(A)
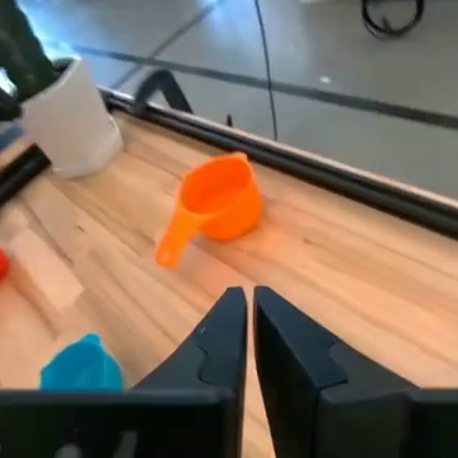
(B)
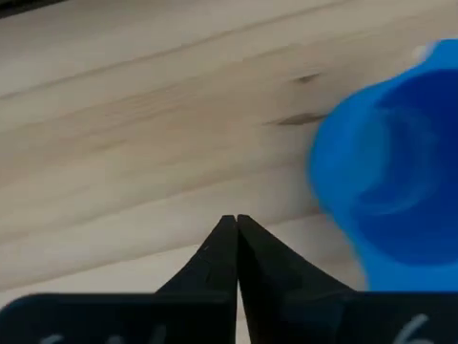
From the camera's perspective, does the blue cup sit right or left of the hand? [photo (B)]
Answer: right
